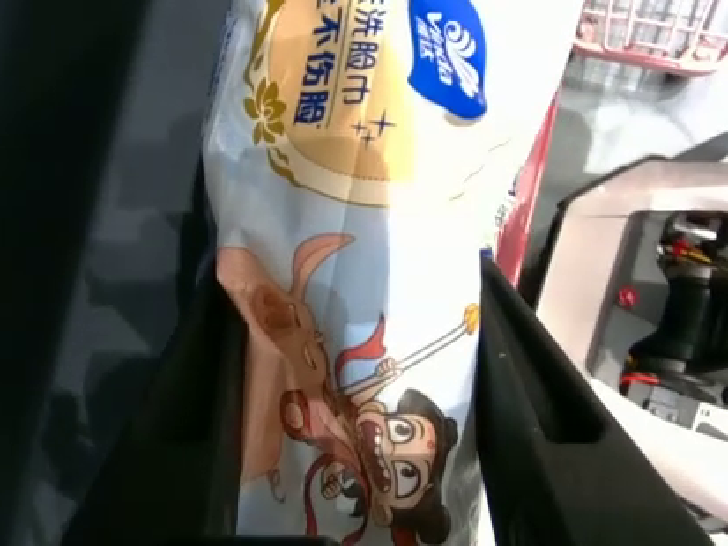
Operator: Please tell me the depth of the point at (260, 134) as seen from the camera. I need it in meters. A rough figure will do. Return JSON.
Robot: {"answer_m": 0.10}
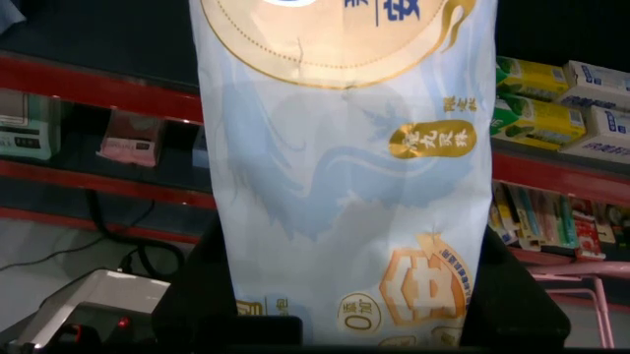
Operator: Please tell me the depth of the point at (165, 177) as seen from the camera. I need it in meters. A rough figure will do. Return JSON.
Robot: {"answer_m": 0.74}
